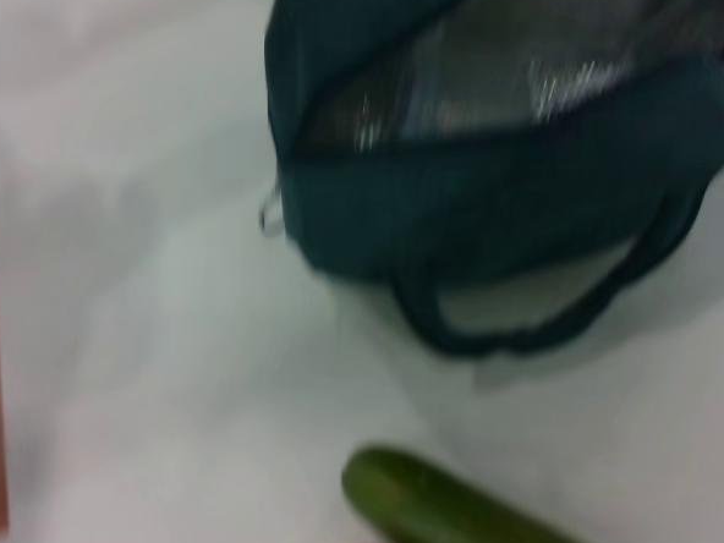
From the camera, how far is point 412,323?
44.2 centimetres

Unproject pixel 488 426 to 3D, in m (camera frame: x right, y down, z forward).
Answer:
(0.070, 0.086, 0.408)

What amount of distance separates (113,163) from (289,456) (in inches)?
11.25

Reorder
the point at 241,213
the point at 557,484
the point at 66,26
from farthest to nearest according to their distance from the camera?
the point at 66,26 > the point at 241,213 > the point at 557,484

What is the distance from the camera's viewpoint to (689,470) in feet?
1.26

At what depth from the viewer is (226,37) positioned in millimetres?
662

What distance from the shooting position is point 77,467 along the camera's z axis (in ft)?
1.36

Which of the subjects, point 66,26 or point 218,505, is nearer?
point 218,505

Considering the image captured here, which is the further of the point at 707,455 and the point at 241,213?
the point at 241,213

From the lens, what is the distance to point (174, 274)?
495 millimetres

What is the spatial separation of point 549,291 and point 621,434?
10.1 cm

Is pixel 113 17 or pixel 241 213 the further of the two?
pixel 113 17

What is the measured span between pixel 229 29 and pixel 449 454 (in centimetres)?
44.6

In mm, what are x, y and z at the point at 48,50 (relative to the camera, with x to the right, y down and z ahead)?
(-276, -194, 667)

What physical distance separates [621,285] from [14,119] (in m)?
0.48

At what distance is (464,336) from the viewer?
44.3 centimetres

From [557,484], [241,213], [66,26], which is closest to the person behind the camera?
[557,484]

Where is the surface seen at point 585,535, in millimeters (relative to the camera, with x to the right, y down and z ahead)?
(111, 131, 368)

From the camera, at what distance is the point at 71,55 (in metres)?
0.66

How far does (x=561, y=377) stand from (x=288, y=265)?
0.19 meters

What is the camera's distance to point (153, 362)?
17.83 inches

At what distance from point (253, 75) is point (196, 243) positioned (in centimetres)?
18.7

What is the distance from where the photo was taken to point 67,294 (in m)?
0.49
